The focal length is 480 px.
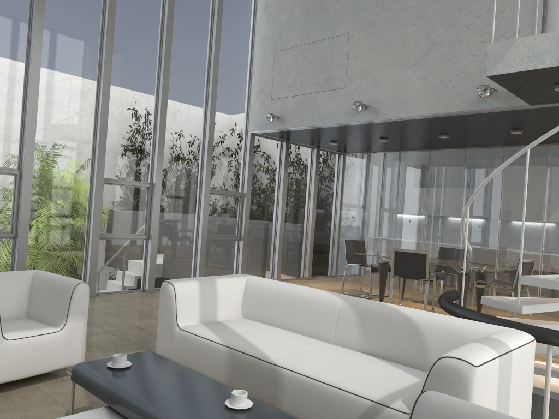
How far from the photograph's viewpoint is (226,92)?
8.22 meters

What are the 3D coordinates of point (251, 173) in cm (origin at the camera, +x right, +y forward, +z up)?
(-49, 857, 63)

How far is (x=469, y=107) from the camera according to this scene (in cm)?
582

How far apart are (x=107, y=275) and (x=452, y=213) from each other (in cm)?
595

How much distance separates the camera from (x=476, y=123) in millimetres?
6476

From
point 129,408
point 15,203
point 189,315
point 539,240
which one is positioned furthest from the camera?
point 539,240

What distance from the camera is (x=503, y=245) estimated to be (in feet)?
26.5

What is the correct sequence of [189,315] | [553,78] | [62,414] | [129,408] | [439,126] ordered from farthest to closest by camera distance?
1. [439,126]
2. [553,78]
3. [189,315]
4. [62,414]
5. [129,408]

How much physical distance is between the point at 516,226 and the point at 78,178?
6.80 metres

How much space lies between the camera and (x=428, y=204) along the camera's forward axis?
905 centimetres

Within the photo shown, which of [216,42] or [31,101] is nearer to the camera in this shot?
[31,101]

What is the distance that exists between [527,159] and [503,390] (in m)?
1.63

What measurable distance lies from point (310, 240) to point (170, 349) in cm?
623

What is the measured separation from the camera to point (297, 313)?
3.83m

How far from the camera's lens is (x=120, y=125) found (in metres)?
6.87

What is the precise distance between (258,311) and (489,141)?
17.8ft

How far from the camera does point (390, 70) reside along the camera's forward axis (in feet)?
21.7

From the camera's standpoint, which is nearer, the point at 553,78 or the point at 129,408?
the point at 129,408

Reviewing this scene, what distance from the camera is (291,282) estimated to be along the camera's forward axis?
30.5 ft

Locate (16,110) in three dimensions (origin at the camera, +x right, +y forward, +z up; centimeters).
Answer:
(-320, 588, 120)

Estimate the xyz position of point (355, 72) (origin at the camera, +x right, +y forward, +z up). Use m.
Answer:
(1.10, 7.02, 1.99)

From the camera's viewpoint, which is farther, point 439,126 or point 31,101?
point 439,126

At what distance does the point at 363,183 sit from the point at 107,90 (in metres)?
5.49
